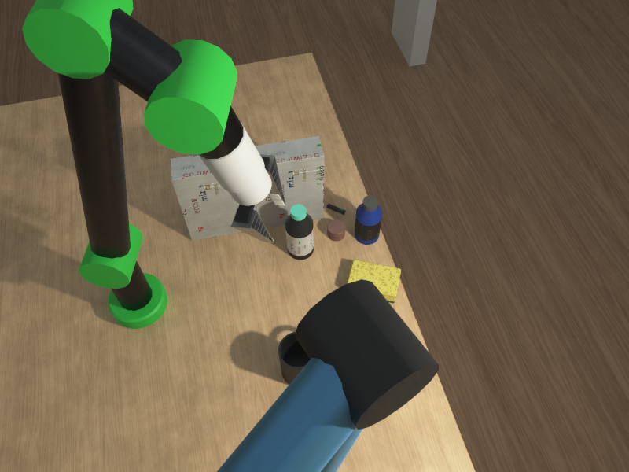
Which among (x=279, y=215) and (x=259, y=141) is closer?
(x=279, y=215)

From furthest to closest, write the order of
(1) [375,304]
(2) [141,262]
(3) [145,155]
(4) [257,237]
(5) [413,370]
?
(3) [145,155]
(2) [141,262]
(4) [257,237]
(1) [375,304]
(5) [413,370]

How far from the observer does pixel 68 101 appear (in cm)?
64.2

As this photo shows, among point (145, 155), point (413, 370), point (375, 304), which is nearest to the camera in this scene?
point (413, 370)

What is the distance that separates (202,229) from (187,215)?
0.192 ft

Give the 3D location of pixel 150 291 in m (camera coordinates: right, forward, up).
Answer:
(-0.313, 1.085, -0.106)

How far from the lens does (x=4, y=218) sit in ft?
4.084

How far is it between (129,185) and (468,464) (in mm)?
909

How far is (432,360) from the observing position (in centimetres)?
36.4

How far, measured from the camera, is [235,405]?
100.5cm

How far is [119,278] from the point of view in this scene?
0.946 metres

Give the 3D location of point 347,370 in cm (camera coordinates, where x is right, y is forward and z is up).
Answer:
(2.1, 35.6, -8.4)

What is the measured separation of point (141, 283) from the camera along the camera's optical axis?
3.388ft

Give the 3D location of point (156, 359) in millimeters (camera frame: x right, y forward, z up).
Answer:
(-292, 1055, -230)

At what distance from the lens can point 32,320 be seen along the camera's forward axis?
110.4 cm

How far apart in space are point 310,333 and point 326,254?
0.807m

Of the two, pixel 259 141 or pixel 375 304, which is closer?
pixel 375 304

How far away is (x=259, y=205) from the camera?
115.3 cm

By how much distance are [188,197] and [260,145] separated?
17.1cm

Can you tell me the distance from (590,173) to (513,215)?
449 millimetres

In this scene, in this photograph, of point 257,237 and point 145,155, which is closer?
point 257,237

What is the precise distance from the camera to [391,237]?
234.3 centimetres

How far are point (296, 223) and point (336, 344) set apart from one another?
2.408ft
